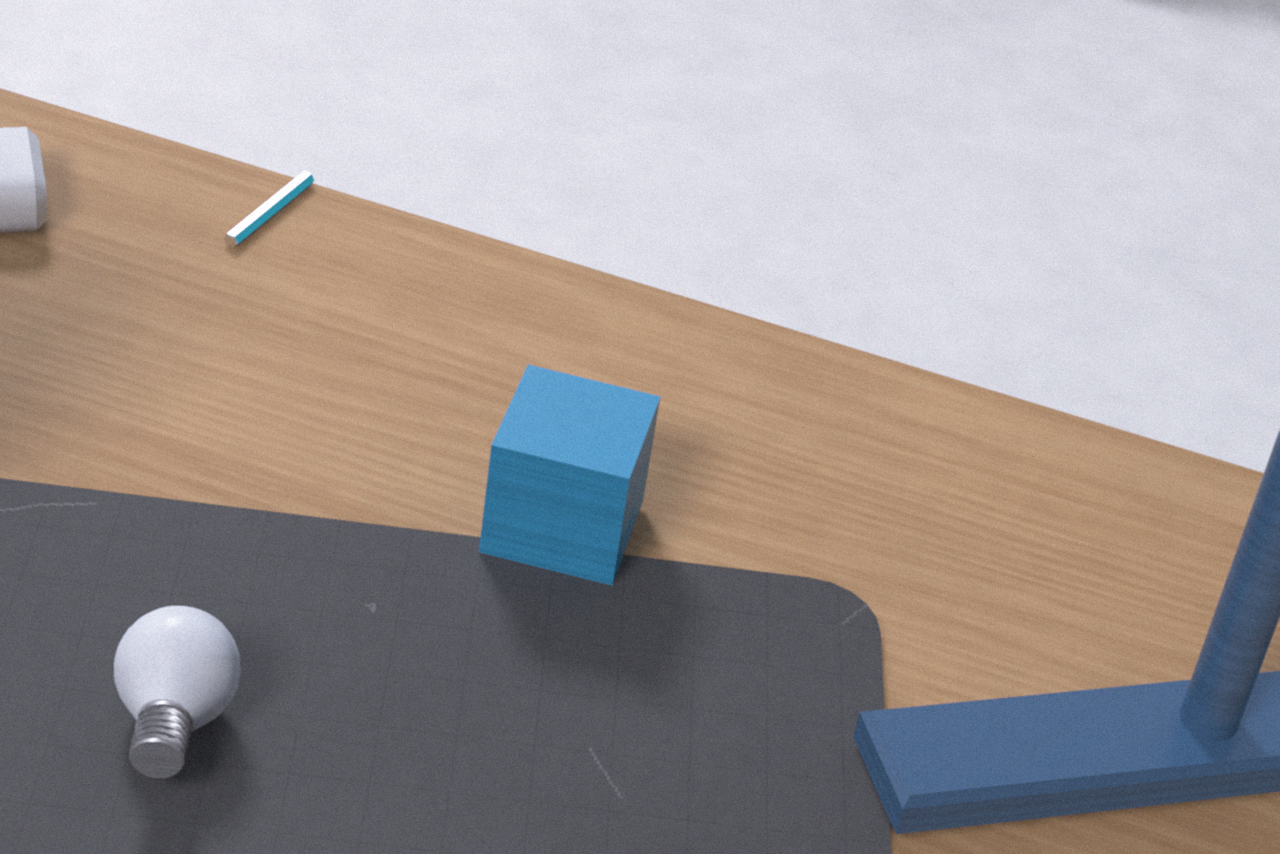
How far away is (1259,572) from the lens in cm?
56.6

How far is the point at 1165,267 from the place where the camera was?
6.381 ft

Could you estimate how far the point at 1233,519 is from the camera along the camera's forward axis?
2.244 feet

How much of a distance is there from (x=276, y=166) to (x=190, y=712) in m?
1.376

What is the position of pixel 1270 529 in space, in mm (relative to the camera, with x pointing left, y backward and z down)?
(-134, -559, 22)

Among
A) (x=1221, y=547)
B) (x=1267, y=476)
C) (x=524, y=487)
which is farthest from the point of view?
(x=1221, y=547)

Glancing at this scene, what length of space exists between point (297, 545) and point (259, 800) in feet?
0.273

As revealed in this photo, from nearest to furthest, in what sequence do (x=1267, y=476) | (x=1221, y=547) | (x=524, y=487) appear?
(x=1267, y=476) < (x=524, y=487) < (x=1221, y=547)

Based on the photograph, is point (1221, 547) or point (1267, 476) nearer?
point (1267, 476)

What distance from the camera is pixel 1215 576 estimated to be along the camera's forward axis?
66.5 centimetres

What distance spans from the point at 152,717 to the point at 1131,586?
0.250 meters

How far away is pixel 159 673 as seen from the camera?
557 mm

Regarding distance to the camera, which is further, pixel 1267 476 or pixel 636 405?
pixel 636 405

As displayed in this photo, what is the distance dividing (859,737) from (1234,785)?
8.6 centimetres

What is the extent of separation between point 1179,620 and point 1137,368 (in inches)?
47.71

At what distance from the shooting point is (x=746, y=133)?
2.018 meters

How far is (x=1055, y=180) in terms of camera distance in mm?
2021

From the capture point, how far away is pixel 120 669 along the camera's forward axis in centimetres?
56.2

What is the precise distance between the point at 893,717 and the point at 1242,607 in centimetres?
8.1

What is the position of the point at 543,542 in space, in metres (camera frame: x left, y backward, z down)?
(0.023, -0.627, 0.028)

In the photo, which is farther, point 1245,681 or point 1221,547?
point 1221,547

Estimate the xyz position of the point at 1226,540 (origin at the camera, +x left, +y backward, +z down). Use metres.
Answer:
(-0.151, -0.677, 0.029)

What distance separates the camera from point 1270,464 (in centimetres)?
55.5
